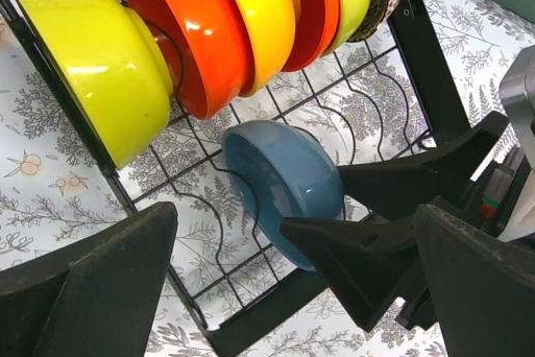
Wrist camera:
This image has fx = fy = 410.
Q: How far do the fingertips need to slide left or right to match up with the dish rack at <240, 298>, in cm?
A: For the dish rack at <240, 298>: 5.0 centimetres left.
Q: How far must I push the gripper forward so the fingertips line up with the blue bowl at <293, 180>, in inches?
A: I'd say 2.6 inches.
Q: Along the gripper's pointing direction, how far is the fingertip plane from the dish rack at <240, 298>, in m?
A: Around 0.057 metres forward.
